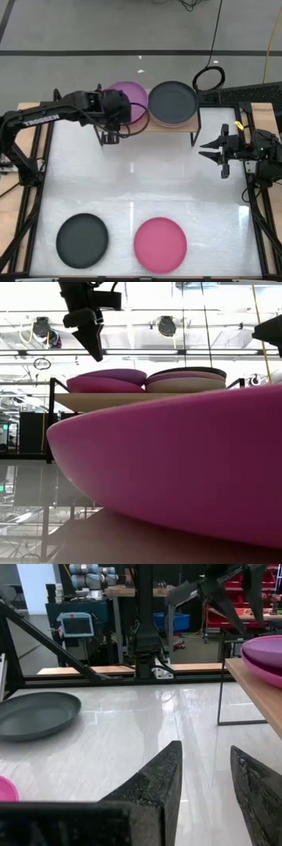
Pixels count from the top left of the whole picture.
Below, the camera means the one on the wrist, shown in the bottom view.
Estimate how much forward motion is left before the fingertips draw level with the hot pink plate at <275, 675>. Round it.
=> Approximately 23 centimeters.
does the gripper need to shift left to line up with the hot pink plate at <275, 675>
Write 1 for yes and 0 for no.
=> 0
